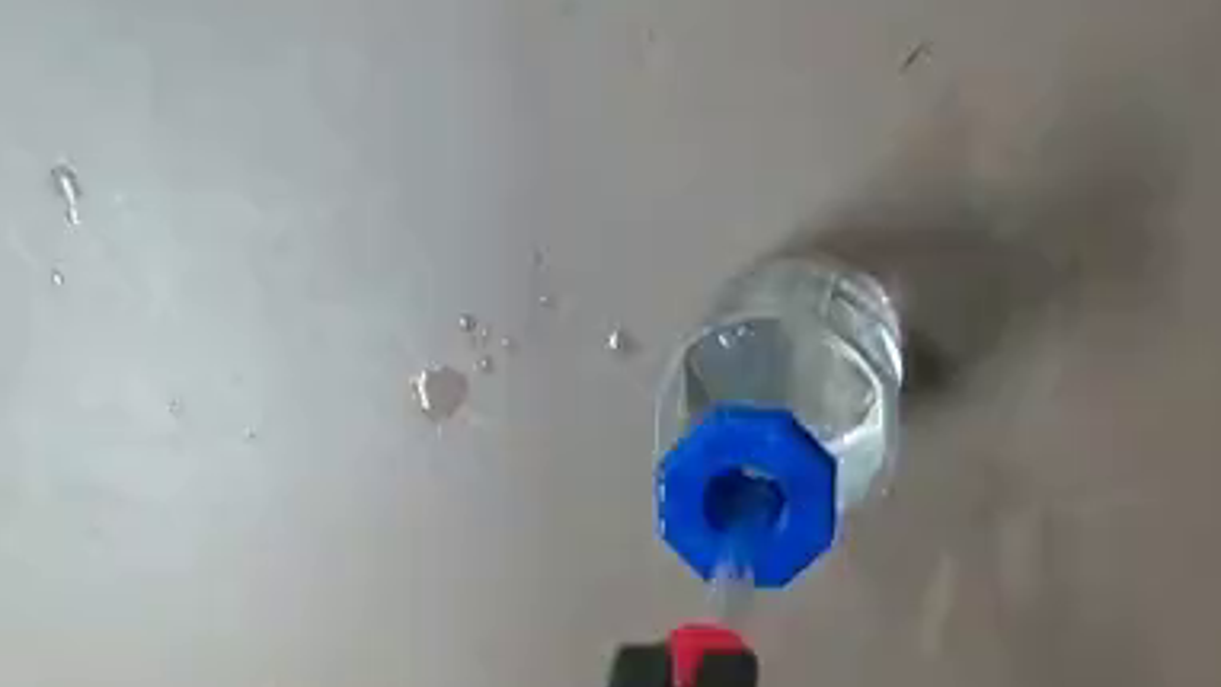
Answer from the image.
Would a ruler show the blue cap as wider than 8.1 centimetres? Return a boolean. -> False
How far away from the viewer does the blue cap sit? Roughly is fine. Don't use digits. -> Twenty-four centimetres.
